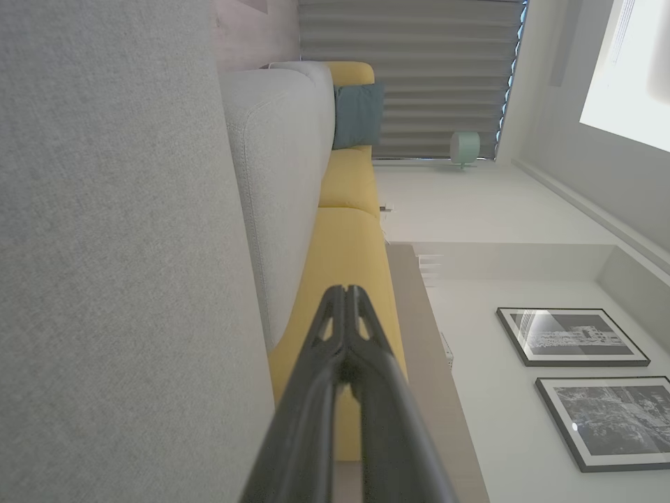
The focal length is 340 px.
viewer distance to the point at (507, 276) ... 219 cm
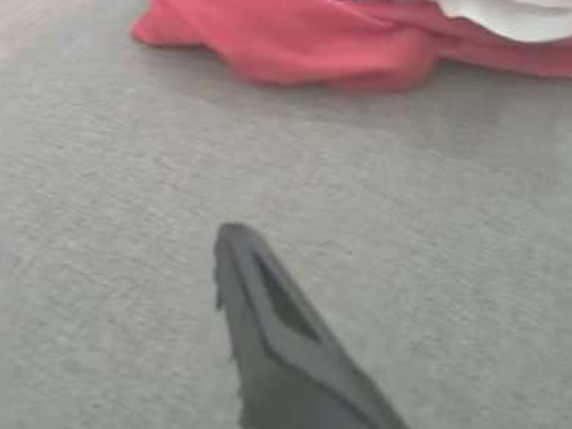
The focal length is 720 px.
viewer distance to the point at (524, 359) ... 22 cm
